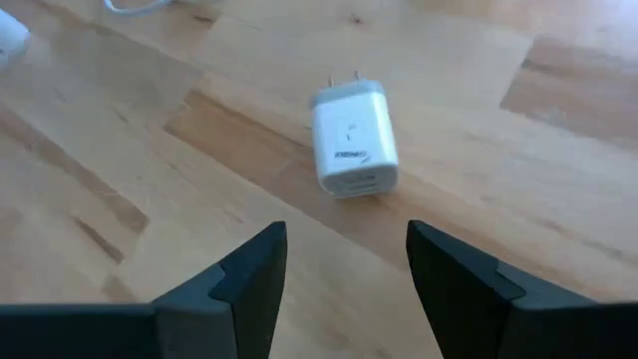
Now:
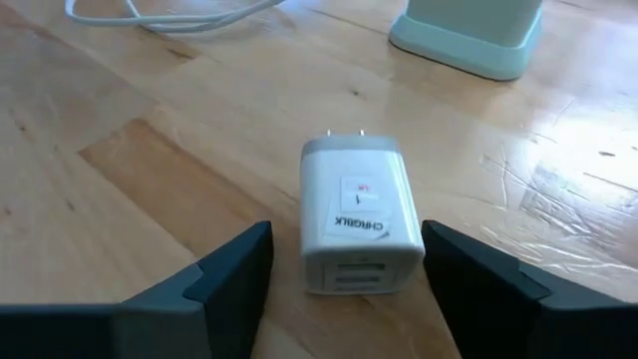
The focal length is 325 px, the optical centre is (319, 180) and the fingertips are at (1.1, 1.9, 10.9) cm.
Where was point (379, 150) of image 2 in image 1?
[364, 94]
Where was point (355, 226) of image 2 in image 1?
[348, 156]
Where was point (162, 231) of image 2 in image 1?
[236, 174]
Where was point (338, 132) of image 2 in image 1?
[339, 78]
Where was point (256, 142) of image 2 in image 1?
[282, 91]
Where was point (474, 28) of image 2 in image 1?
out of view
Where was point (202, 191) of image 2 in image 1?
[254, 140]
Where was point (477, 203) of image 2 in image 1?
[465, 109]
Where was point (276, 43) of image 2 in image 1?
out of view
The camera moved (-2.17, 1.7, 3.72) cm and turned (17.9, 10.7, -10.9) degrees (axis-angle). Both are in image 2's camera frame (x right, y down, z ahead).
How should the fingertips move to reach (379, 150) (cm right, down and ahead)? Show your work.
In image 1: (364, 94)
Lens distortion: small
Corrected for the turn = (364, 94) rotated by (-17.9, -10.7, 10.9) degrees = (308, 201)
Disparity in x = 308 - 379 = -71 px
Pixels from centre = 308 - 319 = -11 px
Depth = (focal length * move right - pixels from centre * move ahead) / disparity = (325 * (-2.17) - (-11) * 3.72) / (-71) = (-705.25 - (-40.92)) / (-71) = -664.33 / (-71) = 9.4 cm
Right of the camera = (x - centre x) * depth / focal length = (379 - 319) * 9.4 / 325 = 1.7 cm
Down from the camera = (y - centre y) * depth / focal length = (150 - 180) * 9.4 / 325 = -0.9 cm
Offset = (right, down, depth) - fingertips = (1.7, -0.9, 9.4) - (1.1, 1.9, 10.9) = (0.6, -2.8, -1.5) cm
If I closed now, would that point be between the fingertips? no
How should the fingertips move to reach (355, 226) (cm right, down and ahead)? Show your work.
In image 1: (348, 156)
Lens distortion: small
Corrected for the turn = (348, 156) rotated by (-17.9, -10.7, 10.9) degrees = (281, 259)
Disparity in x = 281 - 355 = -74 px
Pixels from centre = 281 - 319 = -38 px
Depth = (focal length * move right - pixels from centre * move ahead) / disparity = (325 * (-2.17) - (-38) * 3.72) / (-74) = (-705.25 - (-141.36)) / (-74) = -563.89 / (-74) = 7.6 cm
Right of the camera = (x - centre x) * depth / focal length = (355 - 319) * 7.6 / 325 = 0.8 cm
Down from the camera = (y - centre y) * depth / focal length = (226 - 180) * 7.6 / 325 = 1.1 cm
Offset = (right, down, depth) - fingertips = (0.8, 1.1, 7.6) - (1.1, 1.9, 10.9) = (-0.3, -0.8, -3.3) cm
If I closed now, would that point be between the fingertips? no
